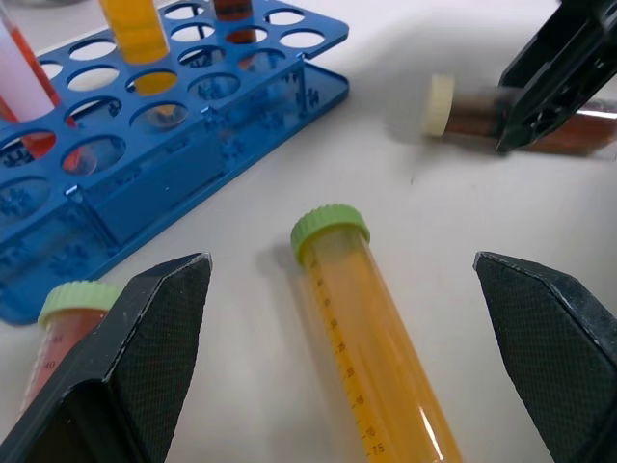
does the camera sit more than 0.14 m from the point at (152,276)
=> no
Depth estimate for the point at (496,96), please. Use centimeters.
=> 20 cm
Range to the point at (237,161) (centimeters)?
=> 22 cm
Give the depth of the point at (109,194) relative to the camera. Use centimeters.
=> 17 cm
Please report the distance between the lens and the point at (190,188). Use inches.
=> 8 in
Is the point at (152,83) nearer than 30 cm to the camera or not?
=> yes
